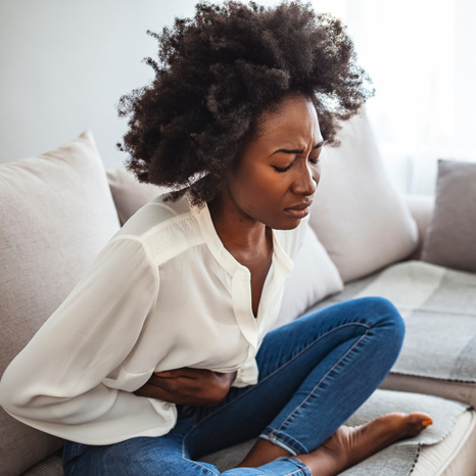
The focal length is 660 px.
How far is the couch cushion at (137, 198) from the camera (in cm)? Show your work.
Opposite edges: (121, 224), (166, 189)
Real span ≈ 13.8 cm
Span in pixels = √((166 - 121)² + (224 - 189)²) = 57 px
Distance from the camera = focal length × real span / span in pixels = 660 × 13.8 / 57 = 159.8 cm
